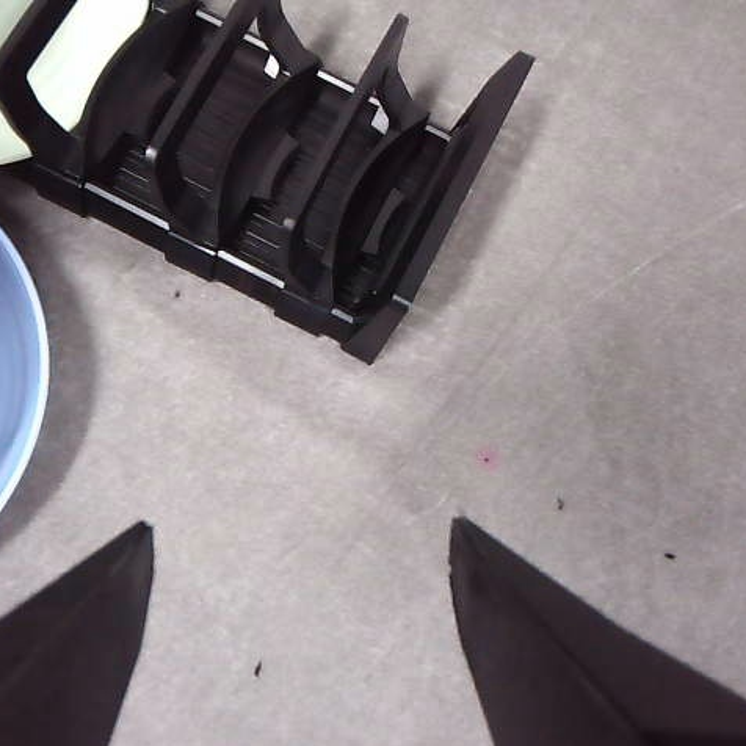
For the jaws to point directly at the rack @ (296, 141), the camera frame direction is up.
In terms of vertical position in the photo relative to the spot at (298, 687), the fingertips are further up.
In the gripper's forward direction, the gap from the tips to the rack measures 9.6 in.
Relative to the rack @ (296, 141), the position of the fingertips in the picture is lower.
